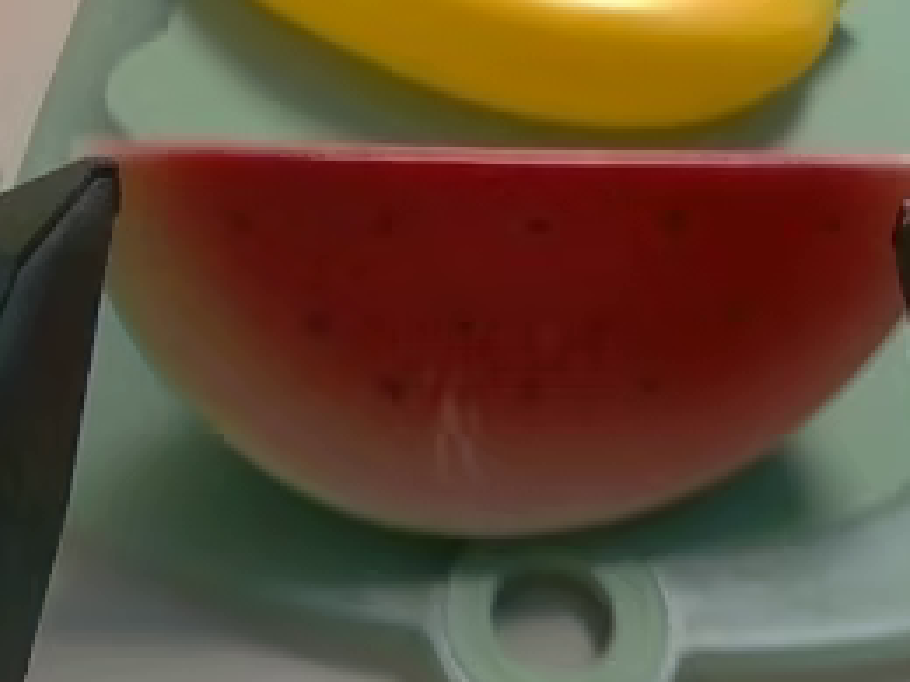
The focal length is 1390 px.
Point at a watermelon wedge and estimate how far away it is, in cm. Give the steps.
Location: (481, 344)
Opposite edges: (134, 335), (873, 349)
Size in pixels = √((873 − 134)² + (349 − 335)²) = 739 px
Physical size ≈ 11.1 cm
Depth = focal length × physical size / size in pixels = 1390 × 11.1 / 739 = 20.9 cm
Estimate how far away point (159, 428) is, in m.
0.24
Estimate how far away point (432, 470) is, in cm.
20.7
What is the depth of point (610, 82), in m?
0.29
